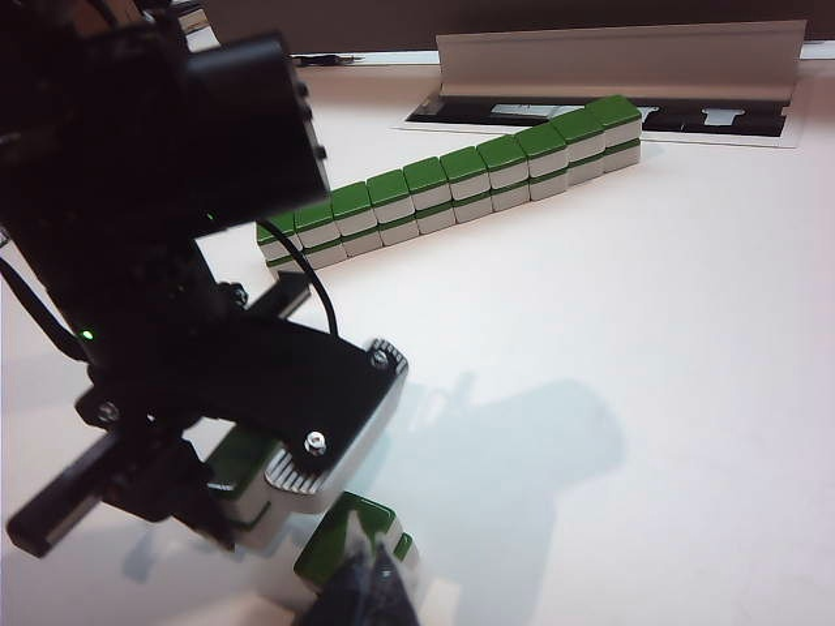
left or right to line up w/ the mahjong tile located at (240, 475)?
Left.

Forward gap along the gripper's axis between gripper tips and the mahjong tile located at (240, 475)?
12.4 centimeters.

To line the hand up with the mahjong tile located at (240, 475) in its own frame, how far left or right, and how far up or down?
7.6 centimeters left, 11.9 centimeters down.

